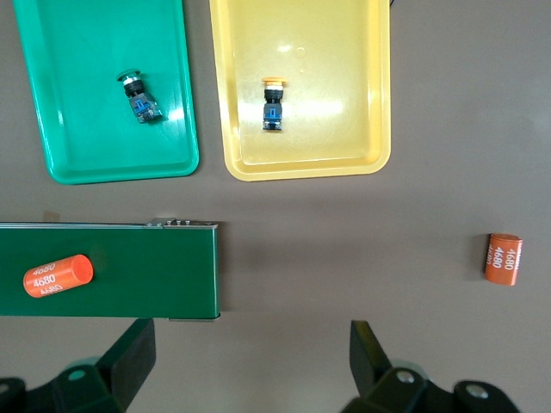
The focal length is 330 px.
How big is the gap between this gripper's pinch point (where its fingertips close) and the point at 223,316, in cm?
47.6

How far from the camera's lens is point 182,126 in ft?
1.799

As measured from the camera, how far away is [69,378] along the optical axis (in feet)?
0.337

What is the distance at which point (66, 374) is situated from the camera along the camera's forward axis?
0.105 meters

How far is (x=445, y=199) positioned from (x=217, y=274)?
40.2 centimetres

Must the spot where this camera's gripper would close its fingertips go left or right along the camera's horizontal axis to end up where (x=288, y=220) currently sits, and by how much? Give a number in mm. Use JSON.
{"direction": "right", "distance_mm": 30}

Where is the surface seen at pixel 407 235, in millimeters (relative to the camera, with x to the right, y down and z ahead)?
(225, 47, 576)

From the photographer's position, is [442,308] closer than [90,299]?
No

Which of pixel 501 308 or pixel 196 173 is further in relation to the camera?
pixel 501 308

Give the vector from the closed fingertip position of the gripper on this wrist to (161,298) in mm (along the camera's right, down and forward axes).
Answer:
(-176, 85, 368)

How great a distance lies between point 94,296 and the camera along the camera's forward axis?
1.750 feet

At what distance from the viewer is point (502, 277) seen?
21.60 inches

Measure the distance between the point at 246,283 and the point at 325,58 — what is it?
401mm

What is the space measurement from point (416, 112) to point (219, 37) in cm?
33.3

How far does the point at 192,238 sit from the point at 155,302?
0.124m

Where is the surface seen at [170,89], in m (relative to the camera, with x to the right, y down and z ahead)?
(-0.173, -0.192, 0.538)

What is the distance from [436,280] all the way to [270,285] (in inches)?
11.68

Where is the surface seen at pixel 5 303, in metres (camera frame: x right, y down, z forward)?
(-0.444, 0.156, 0.538)

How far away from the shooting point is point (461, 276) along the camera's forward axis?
1.933 feet

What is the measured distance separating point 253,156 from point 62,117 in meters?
0.325

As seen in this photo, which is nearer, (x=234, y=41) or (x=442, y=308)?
(x=234, y=41)

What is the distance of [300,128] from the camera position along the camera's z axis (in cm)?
54.7

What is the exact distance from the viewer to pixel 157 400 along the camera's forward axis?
646 mm

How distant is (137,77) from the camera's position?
0.509 m

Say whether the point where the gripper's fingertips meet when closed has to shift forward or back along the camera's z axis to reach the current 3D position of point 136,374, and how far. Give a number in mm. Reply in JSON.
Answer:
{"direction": "back", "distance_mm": 34}
